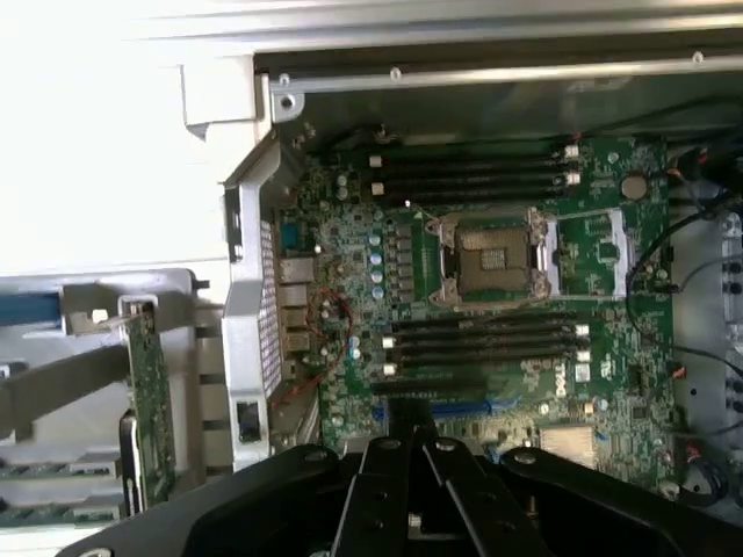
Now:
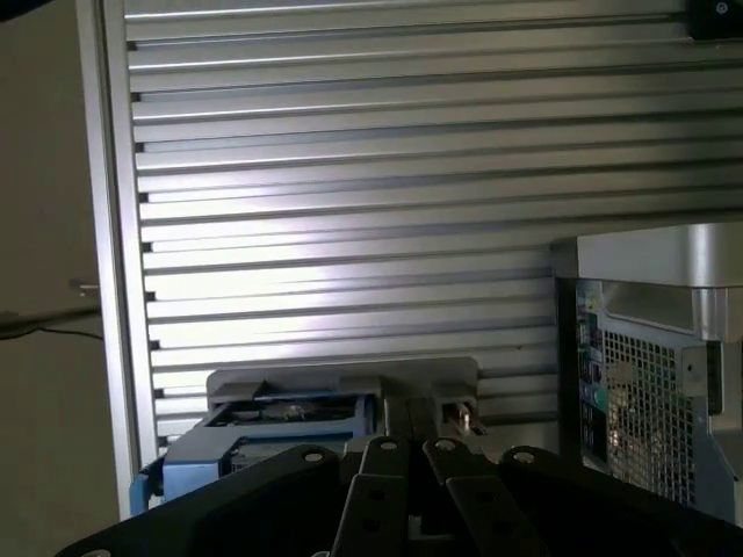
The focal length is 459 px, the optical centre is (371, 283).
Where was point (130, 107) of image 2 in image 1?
out of view
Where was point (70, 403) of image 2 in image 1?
out of view
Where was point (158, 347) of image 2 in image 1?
out of view
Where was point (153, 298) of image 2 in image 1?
out of view
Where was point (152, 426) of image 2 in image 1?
out of view
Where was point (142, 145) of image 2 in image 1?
out of view
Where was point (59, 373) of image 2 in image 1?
out of view
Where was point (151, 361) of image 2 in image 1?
out of view
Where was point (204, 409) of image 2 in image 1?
out of view
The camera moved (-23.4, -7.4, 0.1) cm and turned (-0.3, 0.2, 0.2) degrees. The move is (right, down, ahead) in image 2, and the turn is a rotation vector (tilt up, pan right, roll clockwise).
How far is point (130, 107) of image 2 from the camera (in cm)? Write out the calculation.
Same point in image 1: out of view, so can't triangulate
Estimated depth ≈ 36.6 cm
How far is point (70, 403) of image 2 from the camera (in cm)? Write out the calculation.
Same point in image 1: out of view, so can't triangulate
Estimated depth ≈ 121.9 cm
